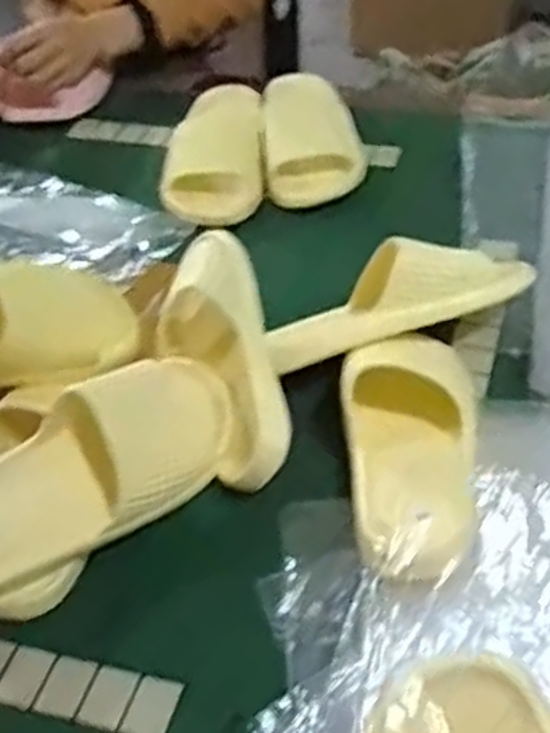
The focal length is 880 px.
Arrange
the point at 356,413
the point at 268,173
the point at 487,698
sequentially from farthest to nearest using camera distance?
the point at 268,173 → the point at 356,413 → the point at 487,698

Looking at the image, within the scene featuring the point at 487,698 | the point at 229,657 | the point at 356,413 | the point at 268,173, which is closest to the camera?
the point at 487,698

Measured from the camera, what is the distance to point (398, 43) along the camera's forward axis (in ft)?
7.384

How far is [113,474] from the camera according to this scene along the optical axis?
0.609m

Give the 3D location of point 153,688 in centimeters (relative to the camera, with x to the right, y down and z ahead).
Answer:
(-7.9, 20.8, 56.1)

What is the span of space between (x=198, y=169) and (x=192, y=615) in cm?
49.7

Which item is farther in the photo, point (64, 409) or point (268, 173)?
point (268, 173)

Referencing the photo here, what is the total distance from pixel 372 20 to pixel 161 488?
6.220 ft

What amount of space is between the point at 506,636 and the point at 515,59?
1.716 meters

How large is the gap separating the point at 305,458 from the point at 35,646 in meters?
0.238

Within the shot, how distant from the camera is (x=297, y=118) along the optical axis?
95.0cm

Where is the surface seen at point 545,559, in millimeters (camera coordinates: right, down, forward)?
(156, 111, 493)

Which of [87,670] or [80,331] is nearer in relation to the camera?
[87,670]

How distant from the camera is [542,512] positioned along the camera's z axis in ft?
1.664

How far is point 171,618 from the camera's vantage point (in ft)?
1.911

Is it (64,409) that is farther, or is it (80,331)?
(80,331)

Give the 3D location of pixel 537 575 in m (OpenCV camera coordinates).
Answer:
(0.150, 0.119, 0.489)

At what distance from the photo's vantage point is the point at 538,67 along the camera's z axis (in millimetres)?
1931

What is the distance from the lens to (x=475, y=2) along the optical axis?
86.37 inches

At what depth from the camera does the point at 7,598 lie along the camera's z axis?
59.3cm

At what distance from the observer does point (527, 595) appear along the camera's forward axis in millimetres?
482

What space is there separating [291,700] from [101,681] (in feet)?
0.476

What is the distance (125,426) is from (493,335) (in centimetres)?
33.4
